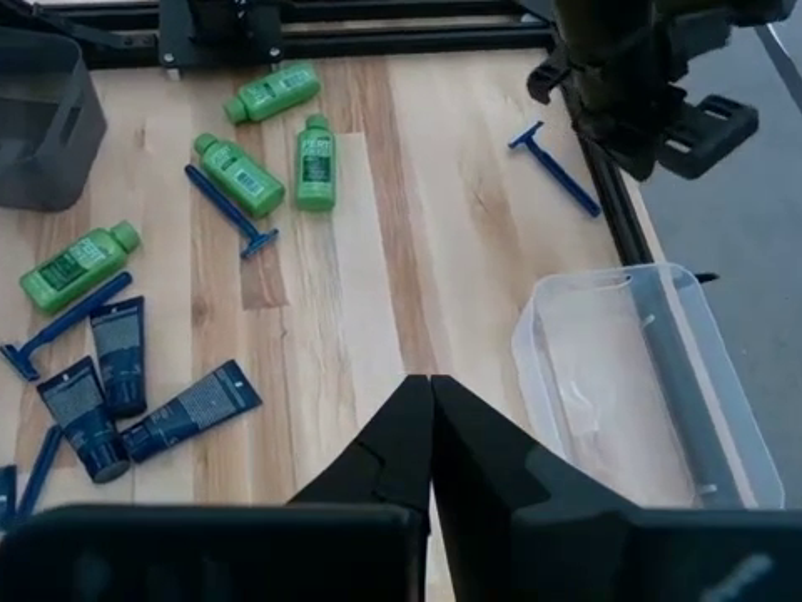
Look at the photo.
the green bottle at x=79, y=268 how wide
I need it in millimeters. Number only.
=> 39
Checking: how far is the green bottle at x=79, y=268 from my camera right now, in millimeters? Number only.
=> 453
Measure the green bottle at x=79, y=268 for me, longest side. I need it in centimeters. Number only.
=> 9.7
